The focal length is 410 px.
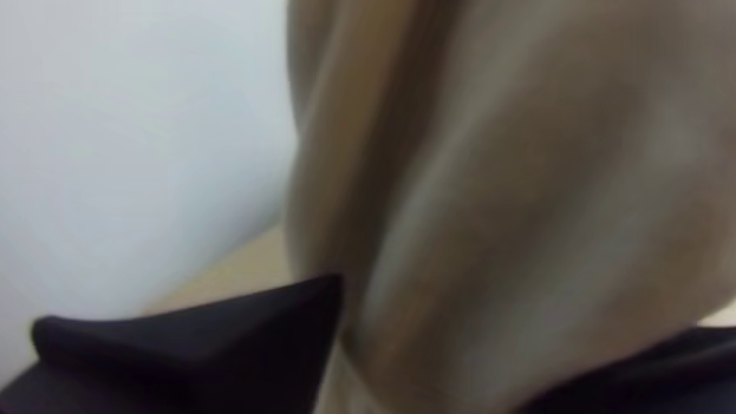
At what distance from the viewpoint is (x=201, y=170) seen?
1.664 ft

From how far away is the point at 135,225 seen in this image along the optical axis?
1.497 feet

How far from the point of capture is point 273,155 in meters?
0.576

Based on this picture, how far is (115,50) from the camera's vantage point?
0.398 metres

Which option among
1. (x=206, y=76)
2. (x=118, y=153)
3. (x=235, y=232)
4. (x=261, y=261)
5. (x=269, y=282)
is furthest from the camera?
(x=235, y=232)

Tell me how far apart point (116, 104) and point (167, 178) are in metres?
0.117

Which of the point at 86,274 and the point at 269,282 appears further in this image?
the point at 86,274

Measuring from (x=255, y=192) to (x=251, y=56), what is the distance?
19.3 cm

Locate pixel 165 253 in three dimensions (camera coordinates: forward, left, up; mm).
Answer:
(489, 267, -63)

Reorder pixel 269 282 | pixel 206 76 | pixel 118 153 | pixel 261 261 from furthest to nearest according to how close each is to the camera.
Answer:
1. pixel 206 76
2. pixel 118 153
3. pixel 261 261
4. pixel 269 282

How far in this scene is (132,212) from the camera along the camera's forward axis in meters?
0.453

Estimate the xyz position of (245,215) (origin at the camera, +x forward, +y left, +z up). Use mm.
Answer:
(561, 174, -13)

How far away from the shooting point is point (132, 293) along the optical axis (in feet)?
1.515

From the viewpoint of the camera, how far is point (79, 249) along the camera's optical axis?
41.0cm

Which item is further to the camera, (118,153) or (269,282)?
(118,153)

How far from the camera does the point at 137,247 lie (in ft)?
1.513

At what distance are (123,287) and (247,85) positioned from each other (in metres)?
0.319

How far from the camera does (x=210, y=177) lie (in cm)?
51.8

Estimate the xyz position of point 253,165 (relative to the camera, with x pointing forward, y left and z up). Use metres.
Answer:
(0.558, 0.162, 0.057)

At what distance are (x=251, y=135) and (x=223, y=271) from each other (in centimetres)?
23.4

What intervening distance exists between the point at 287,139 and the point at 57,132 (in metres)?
0.330

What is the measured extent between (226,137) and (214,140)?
18 mm

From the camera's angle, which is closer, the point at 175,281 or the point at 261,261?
the point at 261,261
